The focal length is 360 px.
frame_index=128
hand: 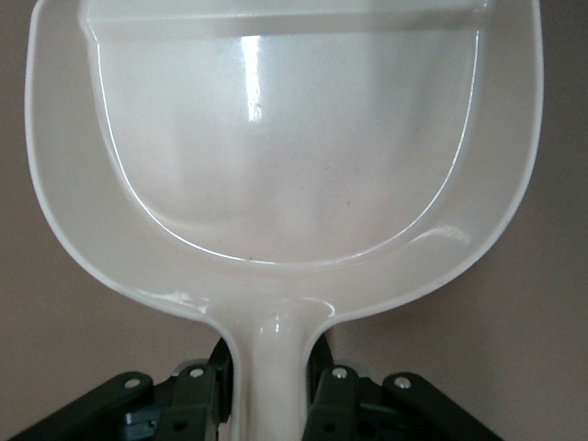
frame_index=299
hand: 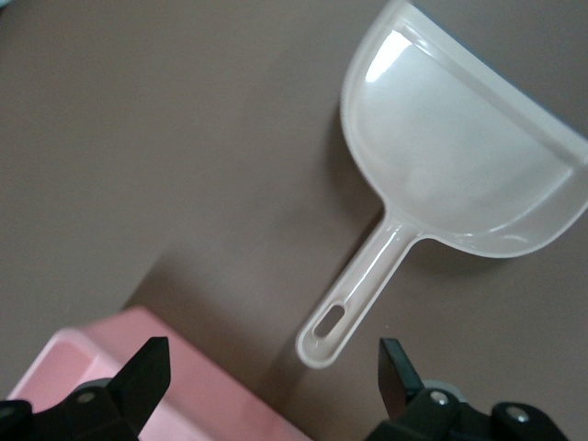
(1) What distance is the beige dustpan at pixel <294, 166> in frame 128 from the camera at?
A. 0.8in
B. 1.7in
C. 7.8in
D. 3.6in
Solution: C. 7.8in
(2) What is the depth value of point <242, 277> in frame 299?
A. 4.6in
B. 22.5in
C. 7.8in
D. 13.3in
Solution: D. 13.3in
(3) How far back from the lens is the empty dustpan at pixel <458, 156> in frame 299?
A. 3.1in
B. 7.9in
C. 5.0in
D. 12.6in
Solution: D. 12.6in
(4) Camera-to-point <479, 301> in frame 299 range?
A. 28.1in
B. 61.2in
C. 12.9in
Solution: C. 12.9in
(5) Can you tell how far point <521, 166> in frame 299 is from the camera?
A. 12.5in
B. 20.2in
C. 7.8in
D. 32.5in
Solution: A. 12.5in
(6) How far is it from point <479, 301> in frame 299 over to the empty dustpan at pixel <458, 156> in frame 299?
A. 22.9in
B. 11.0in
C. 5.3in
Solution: C. 5.3in
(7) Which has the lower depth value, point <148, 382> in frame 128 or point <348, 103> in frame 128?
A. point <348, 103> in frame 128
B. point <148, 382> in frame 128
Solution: B. point <148, 382> in frame 128
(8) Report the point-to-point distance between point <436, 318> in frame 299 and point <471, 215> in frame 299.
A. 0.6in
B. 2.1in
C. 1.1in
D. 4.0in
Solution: D. 4.0in
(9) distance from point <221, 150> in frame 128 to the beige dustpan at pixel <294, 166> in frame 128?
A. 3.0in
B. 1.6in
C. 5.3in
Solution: B. 1.6in
